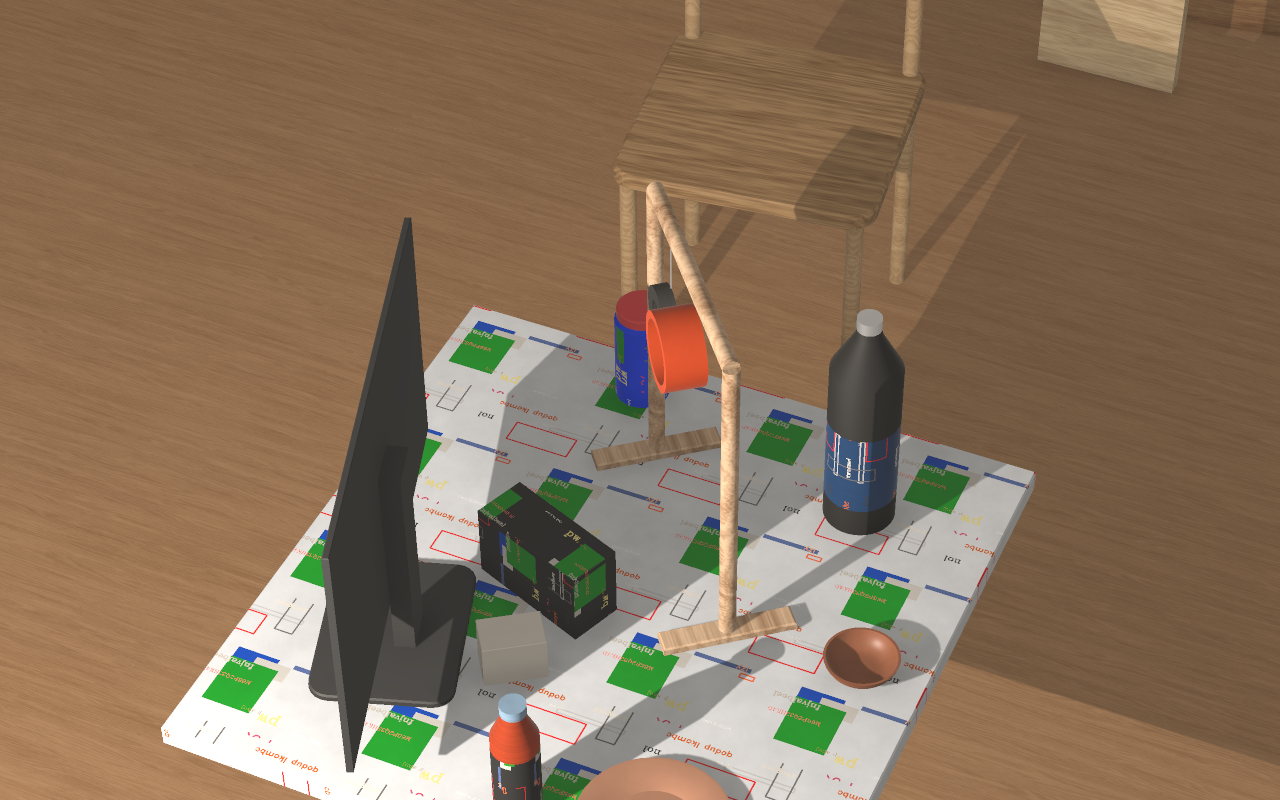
Q: Tell me the distance from the viewpoint to pixel (488, 630).
A: about 3.39 m
Q: Check: the box at (512, 648) nearer than 2 m to camera?
A: no
Q: How far away does the bottle at (863, 430) sit from the point where this was shot?
A: about 3.46 m
Q: Measure the monitor at (374, 543) to the bowl at (861, 657), straight line.
A: about 0.59 m
